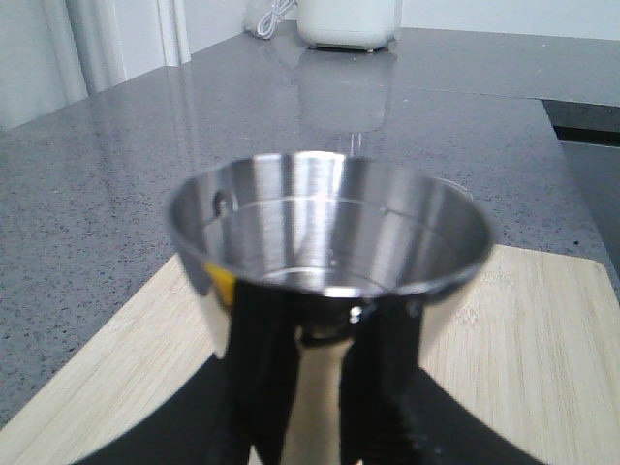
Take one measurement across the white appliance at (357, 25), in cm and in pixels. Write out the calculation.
Real size ≈ 20.8 cm
Edges: (297, 25), (399, 25)
Apparent size = 399 - 297 = 102 px
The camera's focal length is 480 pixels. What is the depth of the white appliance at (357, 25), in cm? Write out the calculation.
Distance from the camera = focal length · real size / apparent size = 480 · 20.8 / 102 = 97.9 cm
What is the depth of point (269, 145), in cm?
54.5
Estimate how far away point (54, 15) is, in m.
0.60
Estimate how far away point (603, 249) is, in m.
0.38
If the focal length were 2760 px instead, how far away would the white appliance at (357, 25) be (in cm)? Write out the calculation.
Distance from the camera = focal length · real size / apparent size = 2760 · 20.8 / 102 = 562.8 cm
